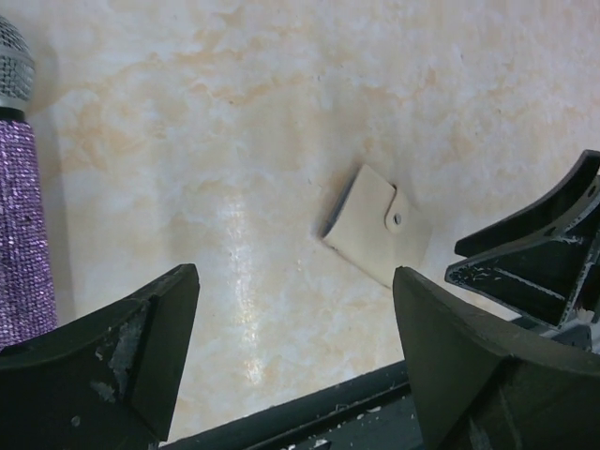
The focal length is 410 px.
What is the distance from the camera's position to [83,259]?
253 mm

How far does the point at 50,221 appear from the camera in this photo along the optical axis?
243 mm

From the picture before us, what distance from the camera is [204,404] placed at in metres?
0.294

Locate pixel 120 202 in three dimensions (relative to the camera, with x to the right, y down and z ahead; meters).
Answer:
(-0.118, -0.015, 0.263)

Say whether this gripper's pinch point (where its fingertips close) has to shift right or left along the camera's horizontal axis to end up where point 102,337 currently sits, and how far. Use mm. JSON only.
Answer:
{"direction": "left", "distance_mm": 37}

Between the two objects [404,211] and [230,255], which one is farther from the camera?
[404,211]

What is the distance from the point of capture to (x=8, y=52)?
0.195 meters

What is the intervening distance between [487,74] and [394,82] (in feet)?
0.488

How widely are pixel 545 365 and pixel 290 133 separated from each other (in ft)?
0.942

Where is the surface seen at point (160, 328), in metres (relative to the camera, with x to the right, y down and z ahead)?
(-0.038, 0.028, 0.109)

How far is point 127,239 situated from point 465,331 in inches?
9.19

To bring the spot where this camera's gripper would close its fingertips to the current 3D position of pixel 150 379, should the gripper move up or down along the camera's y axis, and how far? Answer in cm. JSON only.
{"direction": "down", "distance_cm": 2.0}

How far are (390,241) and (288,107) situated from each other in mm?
154

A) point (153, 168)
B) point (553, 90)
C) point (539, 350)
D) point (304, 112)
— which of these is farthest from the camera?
point (553, 90)

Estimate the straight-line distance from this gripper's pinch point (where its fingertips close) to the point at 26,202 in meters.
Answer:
0.155

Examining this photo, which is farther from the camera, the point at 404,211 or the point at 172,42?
the point at 404,211

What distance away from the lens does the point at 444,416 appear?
9.8 centimetres

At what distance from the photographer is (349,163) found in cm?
36.0

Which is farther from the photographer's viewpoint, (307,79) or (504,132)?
(504,132)

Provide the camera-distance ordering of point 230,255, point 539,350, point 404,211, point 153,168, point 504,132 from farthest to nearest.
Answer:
point 504,132 > point 404,211 > point 230,255 > point 153,168 > point 539,350

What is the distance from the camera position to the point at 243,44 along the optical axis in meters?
0.307

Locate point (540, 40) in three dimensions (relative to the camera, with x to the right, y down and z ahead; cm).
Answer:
(30.5, -23.4, 51.4)

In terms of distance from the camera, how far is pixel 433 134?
1.359 feet

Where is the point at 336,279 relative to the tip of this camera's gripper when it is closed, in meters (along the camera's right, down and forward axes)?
(0.034, 0.028, 0.204)

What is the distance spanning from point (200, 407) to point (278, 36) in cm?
29.1

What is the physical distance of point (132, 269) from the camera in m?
0.267

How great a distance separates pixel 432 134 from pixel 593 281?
209 millimetres
